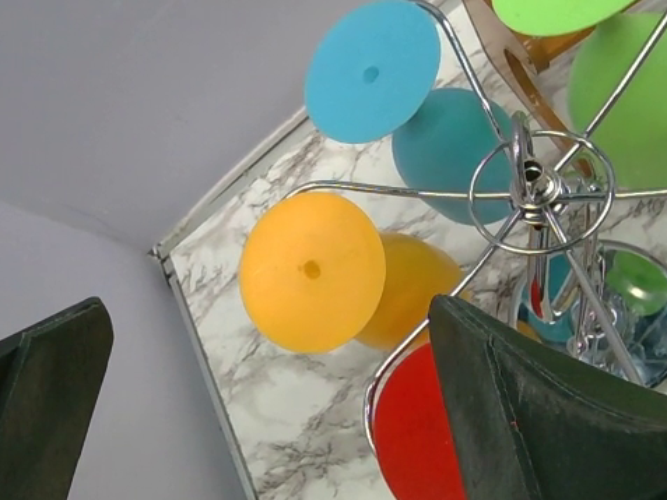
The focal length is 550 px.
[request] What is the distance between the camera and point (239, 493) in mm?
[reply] Around 655 millimetres
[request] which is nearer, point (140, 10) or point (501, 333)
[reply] Point (501, 333)
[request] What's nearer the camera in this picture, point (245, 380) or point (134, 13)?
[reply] Point (134, 13)
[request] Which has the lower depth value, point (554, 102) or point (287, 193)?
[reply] Point (554, 102)
